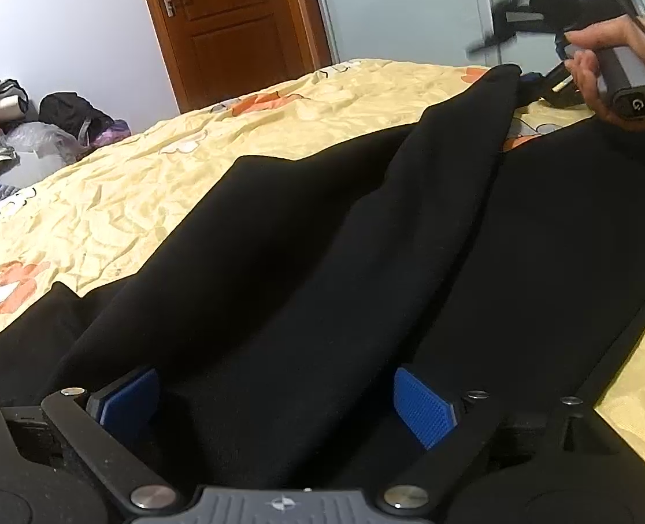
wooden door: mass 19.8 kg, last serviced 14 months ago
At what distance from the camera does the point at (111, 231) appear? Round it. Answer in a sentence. The depth is 34 cm.
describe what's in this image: A gripper with blue-padded jaws faces a black garment spread on a yellow bed, while a hand at the upper right holds another gripper-like device, with a wooden door and a pile of belongings in the background.
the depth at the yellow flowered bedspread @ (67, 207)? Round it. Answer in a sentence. It's about 43 cm away.
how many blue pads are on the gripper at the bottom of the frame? There are two blue pads.
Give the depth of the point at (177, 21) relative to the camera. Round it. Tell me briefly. Maybe 209 cm.
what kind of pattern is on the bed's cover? Flowers, some orange and some white
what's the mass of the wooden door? 19.8 kg
